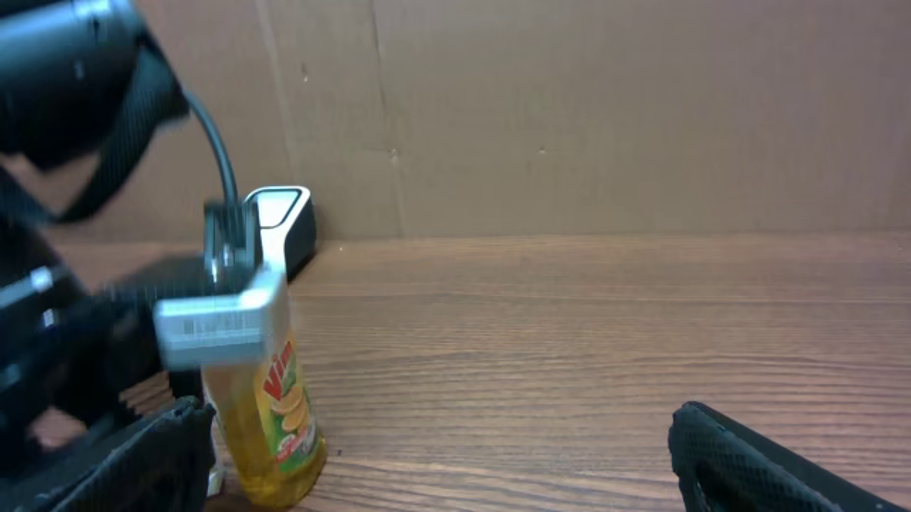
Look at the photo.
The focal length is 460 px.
What's the approach distance from the fingertips to the bottle at column 258, row 391? Roughly is fine. Reply in plain English. Answer: The forward distance from the fingertips along the gripper's axis to the bottle at column 258, row 391 is 0.13 m.
Estimate how far the bottle at column 258, row 391 sits to the left or right of the gripper tips. Roughly is fine. Reply in plain English. Answer: Centering the tool tip on the bottle at column 258, row 391 calls for a sideways translation of 0.11 m to the left.
